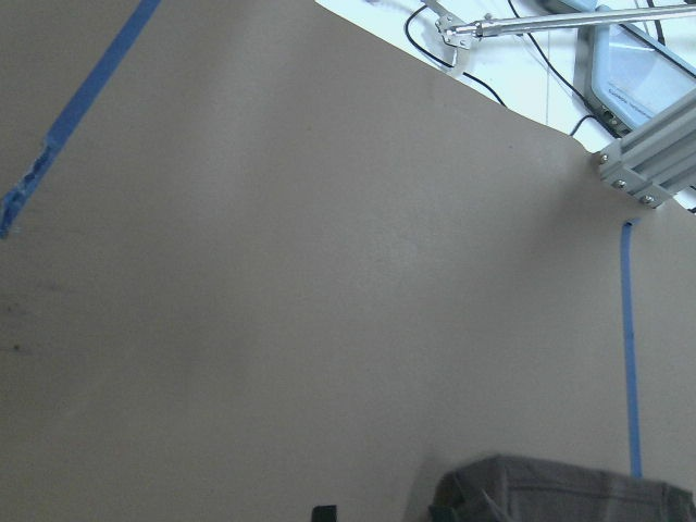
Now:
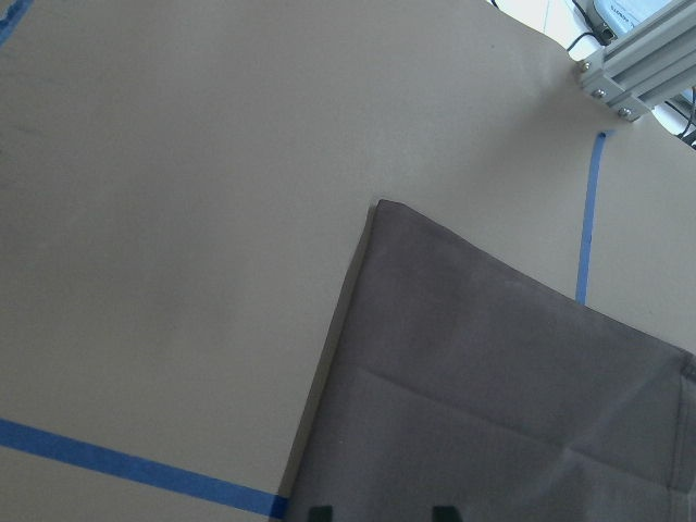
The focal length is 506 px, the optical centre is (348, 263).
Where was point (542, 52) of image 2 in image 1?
[558, 148]
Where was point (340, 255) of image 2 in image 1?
[384, 382]
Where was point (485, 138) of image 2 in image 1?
[515, 240]
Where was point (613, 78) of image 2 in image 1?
[634, 169]
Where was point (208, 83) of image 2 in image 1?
[239, 214]
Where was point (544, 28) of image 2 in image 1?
[547, 116]
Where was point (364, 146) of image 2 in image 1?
[398, 261]
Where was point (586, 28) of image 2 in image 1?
[586, 111]
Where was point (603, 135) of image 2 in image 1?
[628, 224]
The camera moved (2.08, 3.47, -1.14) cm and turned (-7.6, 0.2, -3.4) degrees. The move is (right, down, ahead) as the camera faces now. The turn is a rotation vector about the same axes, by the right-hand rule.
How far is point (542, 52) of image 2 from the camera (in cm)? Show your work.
Same point in image 1: (558, 148)
Lens distortion: small
With the camera's turn undone = (558, 148) rotated by (7.6, -0.2, 3.4) degrees = (573, 88)
Disparity in y = 88 - 52 = 36 px
Pixels from centre = 88 - 263 = -175 px
Depth = (focal length × move down - pixels from centre × move ahead) / disparity = (506 × 3.47 - (-175) × (-1.14)) / 36 = (1755.82 - 199.5) / 36 = 1556.32 / 36 = 43.2 cm
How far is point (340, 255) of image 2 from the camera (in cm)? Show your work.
Same point in image 1: (384, 382)
Lens distortion: small
With the camera's turn undone = (384, 382) rotated by (7.6, -0.2, 3.4) degrees = (376, 315)
Disparity in y = 315 - 255 = 60 px
Pixels from centre = 315 - 263 = 52 px
Depth = (focal length × move down - pixels from centre × move ahead) / disparity = (506 × 3.47 - 52 × (-1.14)) / 60 = (1755.82 - (-59.28)) / 60 = 1815.1 / 60 = 30.3 cm
